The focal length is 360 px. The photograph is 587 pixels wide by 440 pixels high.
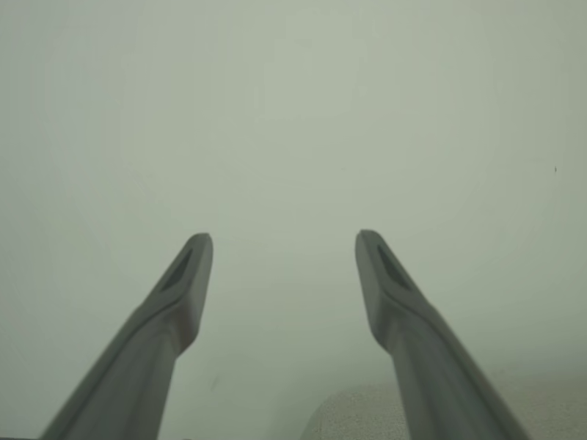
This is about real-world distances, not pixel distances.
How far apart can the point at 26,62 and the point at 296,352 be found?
2.327 feet

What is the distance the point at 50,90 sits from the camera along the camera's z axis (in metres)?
0.608

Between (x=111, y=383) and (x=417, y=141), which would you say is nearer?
(x=111, y=383)

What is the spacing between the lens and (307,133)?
62.8 cm

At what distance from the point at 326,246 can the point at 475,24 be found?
0.407 m

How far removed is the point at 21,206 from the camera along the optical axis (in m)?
0.649

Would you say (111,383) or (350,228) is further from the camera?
(350,228)

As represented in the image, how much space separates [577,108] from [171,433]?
38.64 inches

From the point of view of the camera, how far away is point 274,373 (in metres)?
0.725

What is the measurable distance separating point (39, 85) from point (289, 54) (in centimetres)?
42.4

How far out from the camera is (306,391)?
0.736m

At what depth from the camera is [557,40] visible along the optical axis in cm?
59.6

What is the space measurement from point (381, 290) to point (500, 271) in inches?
27.23

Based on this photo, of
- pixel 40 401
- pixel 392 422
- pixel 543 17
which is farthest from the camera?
pixel 40 401

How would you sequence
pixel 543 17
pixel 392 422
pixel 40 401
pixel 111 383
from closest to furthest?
pixel 111 383, pixel 392 422, pixel 543 17, pixel 40 401

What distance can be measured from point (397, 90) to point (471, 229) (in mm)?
271

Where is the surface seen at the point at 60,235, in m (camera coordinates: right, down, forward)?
(-0.446, 0.028, 0.661)

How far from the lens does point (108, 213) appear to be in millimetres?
654

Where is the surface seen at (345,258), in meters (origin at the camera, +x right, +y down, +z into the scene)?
(0.095, 0.071, 0.675)

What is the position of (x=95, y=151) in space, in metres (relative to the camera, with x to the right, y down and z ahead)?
(-0.351, -0.122, 0.631)

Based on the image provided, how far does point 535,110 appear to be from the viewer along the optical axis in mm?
617

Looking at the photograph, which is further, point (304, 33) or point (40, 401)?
point (40, 401)

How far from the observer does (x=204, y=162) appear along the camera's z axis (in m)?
0.637
